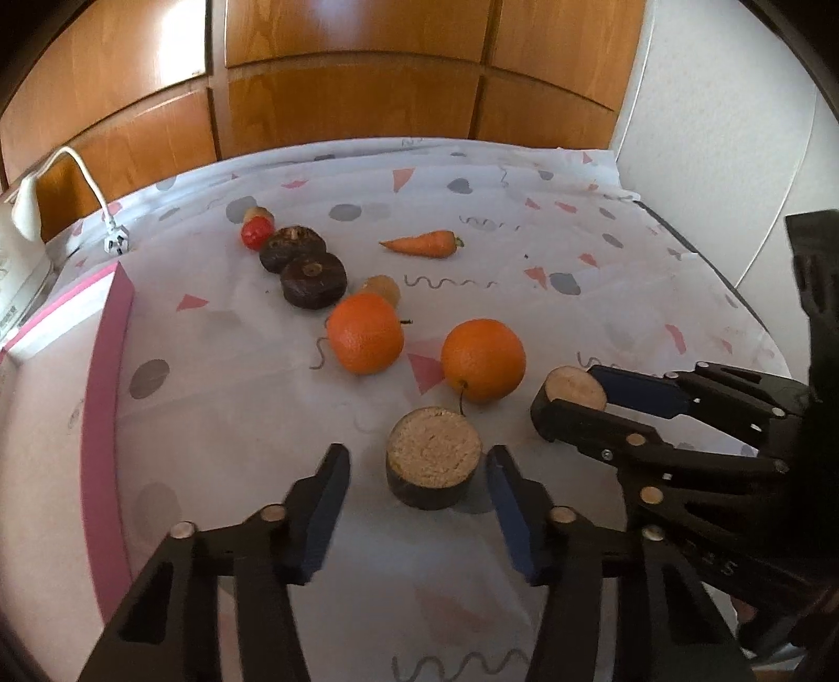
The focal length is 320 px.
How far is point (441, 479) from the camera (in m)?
0.10
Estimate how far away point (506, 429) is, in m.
0.15
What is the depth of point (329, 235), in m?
0.24
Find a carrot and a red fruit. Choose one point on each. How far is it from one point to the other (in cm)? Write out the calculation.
Carrot: at (423, 244), depth ≈ 22.9 cm
Red fruit: at (257, 232), depth ≈ 21.0 cm
Difference across the image ≈ 12.7 cm
Depth difference = 22.9 - 21.0 = 1.9 cm
Straight-line distance = sqrt(difference across the image^2 + depth difference^2) = sqrt(12.7^2 + 1.9^2) = 12.8 cm
